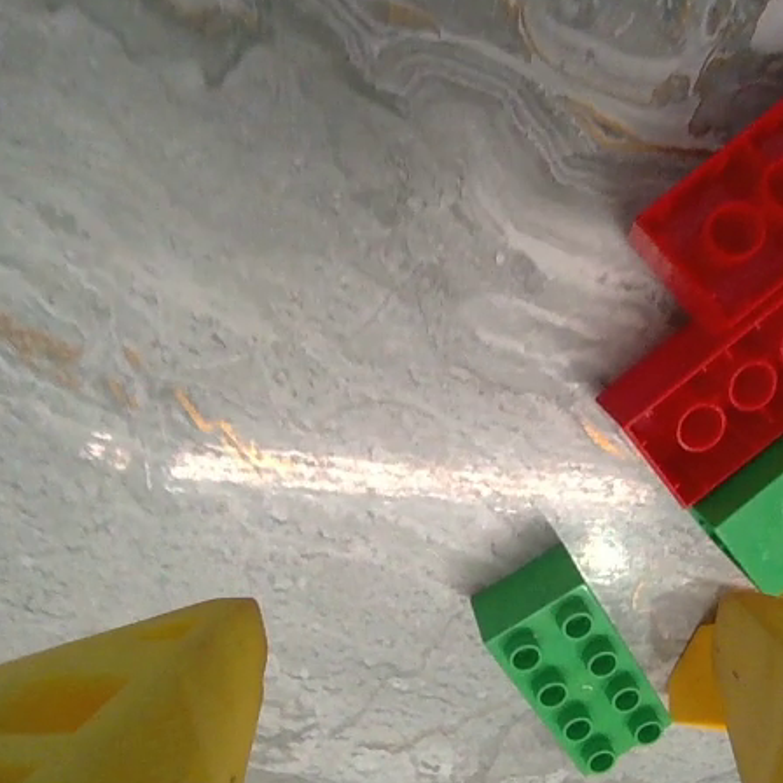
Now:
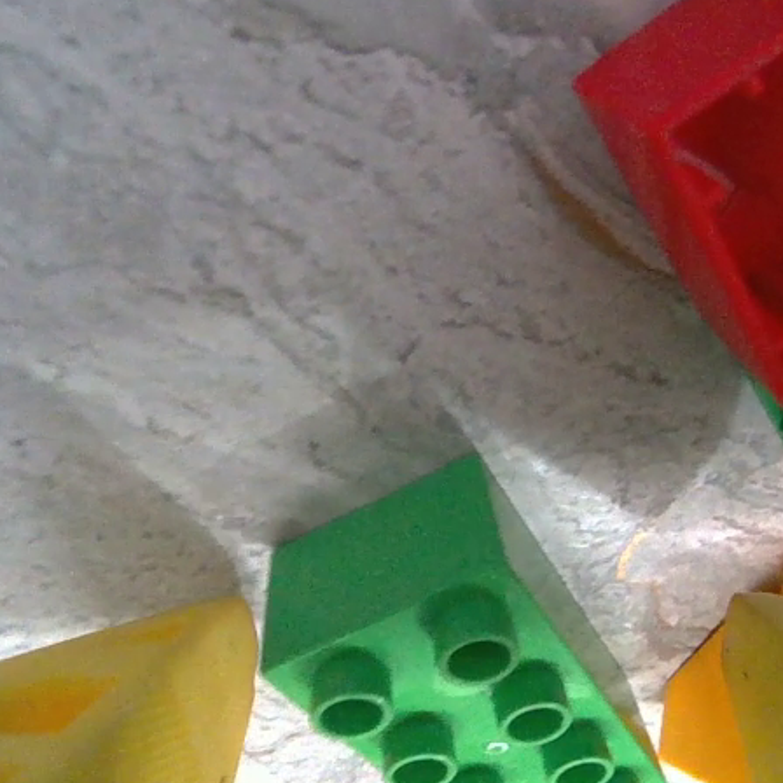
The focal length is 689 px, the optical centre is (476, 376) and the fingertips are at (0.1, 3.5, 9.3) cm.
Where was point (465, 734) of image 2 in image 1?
[571, 679]
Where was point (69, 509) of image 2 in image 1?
[386, 581]
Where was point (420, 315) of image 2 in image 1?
[539, 485]
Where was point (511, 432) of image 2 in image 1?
[577, 533]
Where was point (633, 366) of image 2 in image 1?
[628, 499]
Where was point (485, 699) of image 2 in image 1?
[580, 654]
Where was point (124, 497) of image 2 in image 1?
[411, 574]
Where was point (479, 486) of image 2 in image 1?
[564, 558]
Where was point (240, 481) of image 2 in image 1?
[460, 563]
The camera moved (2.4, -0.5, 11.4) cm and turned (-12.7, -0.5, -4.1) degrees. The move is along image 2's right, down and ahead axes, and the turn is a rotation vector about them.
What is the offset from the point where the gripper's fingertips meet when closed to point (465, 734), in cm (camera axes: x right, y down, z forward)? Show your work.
In image 1: (571, 679)
Lens distortion: small
Without the rotation = (571, 679) rotated by (12.7, 0.5, 4.1) degrees = (555, 516)
Parallax in y = 516 - 734 = -218 px
Pixels from centre = 516 - 376 = 140 px
Depth = (focal length * move down - pixels from centre * move ahead) / parallax = (689 * (-0.5) - 140 * 11.4) / (-218) = (-344.5 - 1596) / (-218) = -1940.5 / (-218) = 8.9 cm
Right of the camera = (x - centre x) * depth / focal length = (465 - 476) * 8.9 / 689 = -0.1 cm
Down from the camera = (y - centre y) * depth / focal length = (734 - 376) * 8.9 / 689 = 4.6 cm
Offset = (right, down, depth) - fingertips = (-0.1, 4.6, 8.9) - (0.1, 3.5, 9.3) = (-0.2, 1.1, -0.4) cm
Would closing now pinch that exact spot? yes
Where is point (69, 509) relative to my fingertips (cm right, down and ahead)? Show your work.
In image 1: (386, 581)
Lens distortion: small
Without the rotation = (386, 581) rotated by (12.7, 0.5, 4.1) degrees = (387, 416)
Parallax in x = 387 - 69 = 318 px
Pixels from centre = 387 - 476 = -89 px
Depth = (focal length * move right - pixels from centre * move ahead) / parallax = (689 * 2.4 - (-89) * 11.4) / 318 = (1653.6 - (-1014.6)) / 318 = 2668.2 / 318 = 8.4 cm
Right of the camera = (x - centre x) * depth / focal length = (69 - 476) * 8.4 / 689 = -5.0 cm
Down from the camera = (y - centre y) * depth / focal length = (509 - 376) * 8.4 / 689 = 1.6 cm
Offset = (right, down, depth) - fingertips = (-5.0, 1.6, 8.4) - (0.1, 3.5, 9.3) = (-5.1, -1.9, -0.9) cm
Would closing now pinch that exact spot? no
